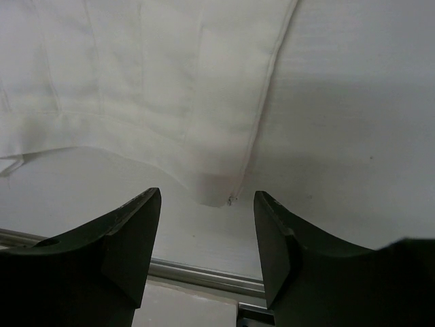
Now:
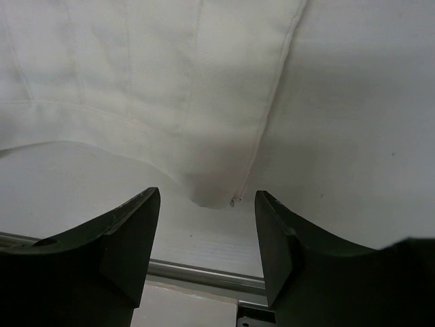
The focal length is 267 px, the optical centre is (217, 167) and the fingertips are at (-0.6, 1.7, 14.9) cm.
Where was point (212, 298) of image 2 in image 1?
[213, 299]
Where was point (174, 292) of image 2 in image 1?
[177, 293]
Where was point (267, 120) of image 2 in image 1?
[258, 128]
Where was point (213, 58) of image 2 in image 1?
[211, 75]
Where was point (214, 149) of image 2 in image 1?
[212, 152]
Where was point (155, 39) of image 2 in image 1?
[164, 59]
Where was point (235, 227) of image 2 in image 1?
[234, 228]
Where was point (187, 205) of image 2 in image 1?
[189, 205]
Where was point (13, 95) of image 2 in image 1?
[45, 105]
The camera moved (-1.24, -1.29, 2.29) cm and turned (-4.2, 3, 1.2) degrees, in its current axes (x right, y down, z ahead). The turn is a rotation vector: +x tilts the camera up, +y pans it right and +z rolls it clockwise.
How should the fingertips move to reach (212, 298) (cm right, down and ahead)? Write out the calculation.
Same point in image 1: (213, 299)
Lens distortion: small
With the camera's turn undone = (213, 299) rotated by (4.2, -3, -1.2) degrees = (202, 276)
Disparity in y = 276 − 298 = -22 px
Pixels from centre = 276 − 167 = 109 px
Depth = (focal length × move down − pixels from centre × move ahead) ÷ disparity = (267 × (-1.29) − 109 × 2.29) ÷ (-22) = (-344.43 − 249.61) ÷ (-22) = -594.04 ÷ (-22) = 27.0 cm
Right of the camera = (x − centre x) × depth ÷ focal length = (212 − 217) × 27.0 ÷ 267 = -0.5 cm
Down from the camera = (y − centre y) × depth ÷ focal length = (298 − 167) × 27.0 ÷ 267 = 13.2 cm
From the fingertips = (right, down, depth) − fingertips = (-0.5, 13.2, 27.0) − (-0.6, 1.7, 14.9) = (0.1, 11.5, 12.1) cm
Would closing now pinch that exact spot? no
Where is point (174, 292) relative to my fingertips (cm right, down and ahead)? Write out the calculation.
Same point in image 1: (177, 293)
Lens distortion: small
With the camera's turn undone = (177, 293) rotated by (4.2, -3, -1.2) degrees = (166, 272)
Disparity in y = 272 − 292 = -20 px
Pixels from centre = 272 − 167 = 105 px
Depth = (focal length × move down − pixels from centre × move ahead) ÷ disparity = (267 × (-1.29) − 105 × 2.29) ÷ (-20) = (-344.43 − 240.45) ÷ (-20) = -584.88 ÷ (-20) = 29.2 cm
Right of the camera ≈ -4.8 cm
Down from the camera ≈ 13.8 cm
From the fingertips = (right, down, depth) − fingertips = (-4.8, 13.8, 29.2) − (-0.6, 1.7, 14.9) = (-4.2, 12.1, 14.3) cm
Would closing now pinch that exact spot? no
